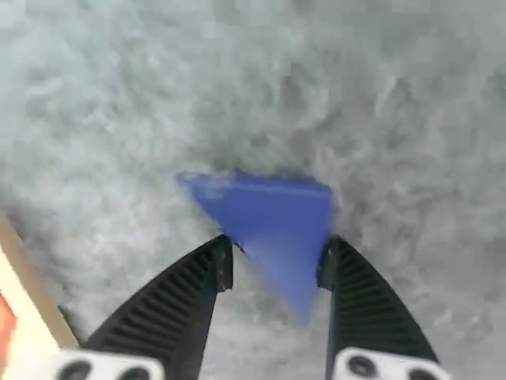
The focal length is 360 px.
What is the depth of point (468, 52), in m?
0.102
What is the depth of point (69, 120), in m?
0.116
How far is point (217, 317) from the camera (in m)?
0.136
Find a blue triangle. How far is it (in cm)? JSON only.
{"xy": [273, 214], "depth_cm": 11.8}
